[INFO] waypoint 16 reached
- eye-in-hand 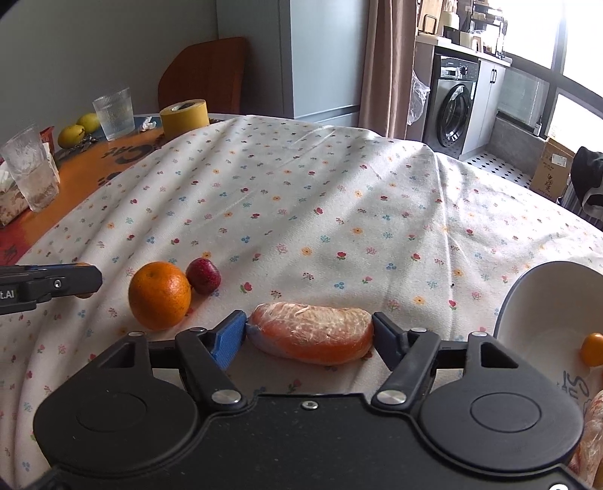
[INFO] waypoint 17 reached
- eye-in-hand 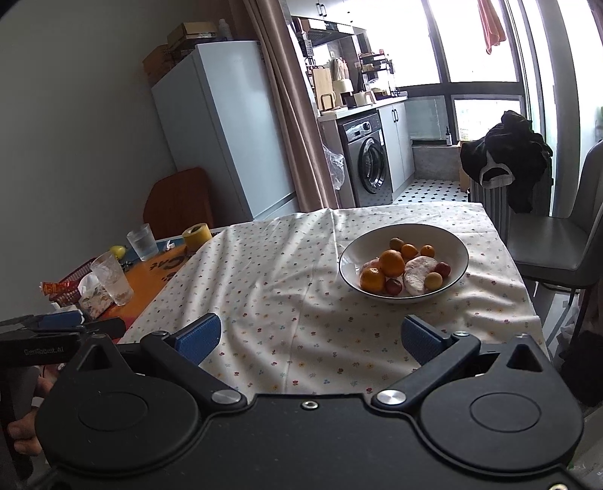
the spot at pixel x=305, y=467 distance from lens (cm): 3.8
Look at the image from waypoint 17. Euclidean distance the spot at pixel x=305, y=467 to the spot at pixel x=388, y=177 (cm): 244.4
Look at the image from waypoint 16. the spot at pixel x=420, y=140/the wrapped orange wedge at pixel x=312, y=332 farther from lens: spot at pixel x=420, y=140
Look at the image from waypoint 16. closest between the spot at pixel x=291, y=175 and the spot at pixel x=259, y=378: spot at pixel x=259, y=378
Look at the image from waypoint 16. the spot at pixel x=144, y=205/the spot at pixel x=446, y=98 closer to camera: spot at pixel x=144, y=205
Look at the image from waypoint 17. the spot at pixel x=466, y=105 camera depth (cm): 222.3
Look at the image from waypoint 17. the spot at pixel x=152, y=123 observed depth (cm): 129.6
